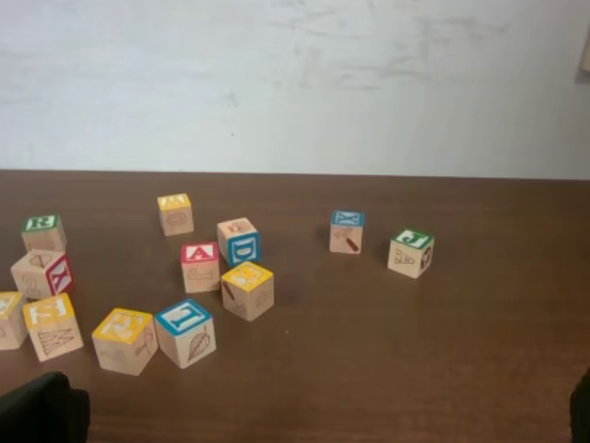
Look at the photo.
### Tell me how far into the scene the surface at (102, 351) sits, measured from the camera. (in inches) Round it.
13

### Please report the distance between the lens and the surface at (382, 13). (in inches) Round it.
21

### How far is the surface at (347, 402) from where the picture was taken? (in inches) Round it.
12

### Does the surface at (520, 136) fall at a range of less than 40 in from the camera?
yes

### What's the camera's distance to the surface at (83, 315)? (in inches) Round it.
15

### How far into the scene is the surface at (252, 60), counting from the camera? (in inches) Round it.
23

